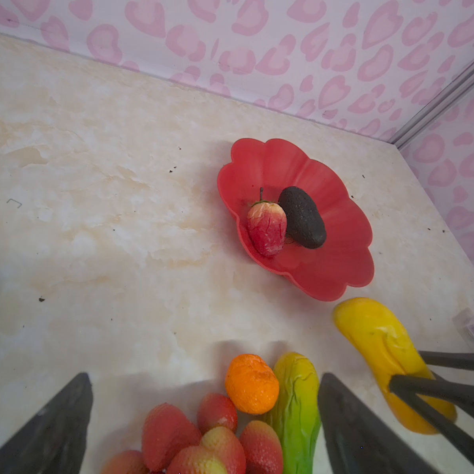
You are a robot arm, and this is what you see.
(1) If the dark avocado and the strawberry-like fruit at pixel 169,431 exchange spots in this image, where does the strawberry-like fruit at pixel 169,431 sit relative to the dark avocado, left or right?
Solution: right
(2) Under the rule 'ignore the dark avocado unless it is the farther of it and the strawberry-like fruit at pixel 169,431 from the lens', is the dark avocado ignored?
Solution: no
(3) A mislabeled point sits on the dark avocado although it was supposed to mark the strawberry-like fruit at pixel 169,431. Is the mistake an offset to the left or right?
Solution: right
